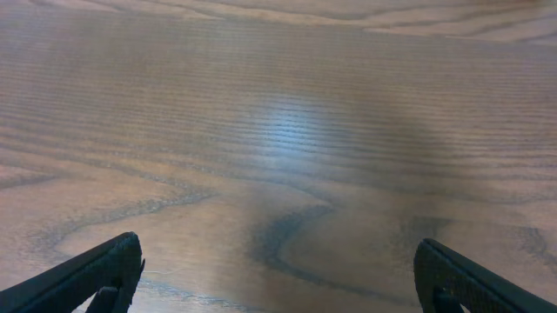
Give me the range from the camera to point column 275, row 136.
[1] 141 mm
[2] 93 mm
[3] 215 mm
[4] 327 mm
3
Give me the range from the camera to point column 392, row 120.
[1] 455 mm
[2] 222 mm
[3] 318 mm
2
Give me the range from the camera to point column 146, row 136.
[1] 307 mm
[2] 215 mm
2
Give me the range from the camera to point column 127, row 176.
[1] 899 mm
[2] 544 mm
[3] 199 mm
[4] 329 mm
3
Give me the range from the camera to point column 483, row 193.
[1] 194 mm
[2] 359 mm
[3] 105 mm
1
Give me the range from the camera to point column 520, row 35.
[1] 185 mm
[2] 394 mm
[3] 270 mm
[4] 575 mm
3
